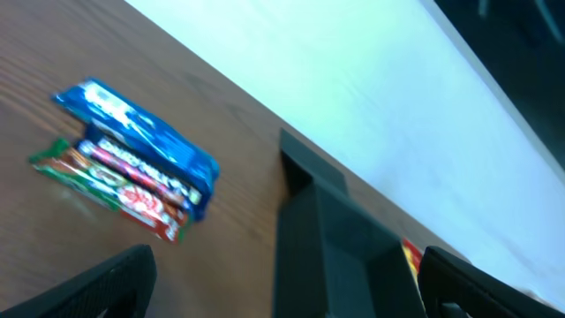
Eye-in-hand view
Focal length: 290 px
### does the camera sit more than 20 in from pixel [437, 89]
yes

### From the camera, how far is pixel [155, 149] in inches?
I'd estimate 11.7 in.

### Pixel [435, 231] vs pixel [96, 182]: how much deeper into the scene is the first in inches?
I'd say 27.5 in.

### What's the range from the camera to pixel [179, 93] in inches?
Close to 17.4 in.

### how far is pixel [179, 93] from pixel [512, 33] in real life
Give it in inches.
Around 26.4 in, point to point.

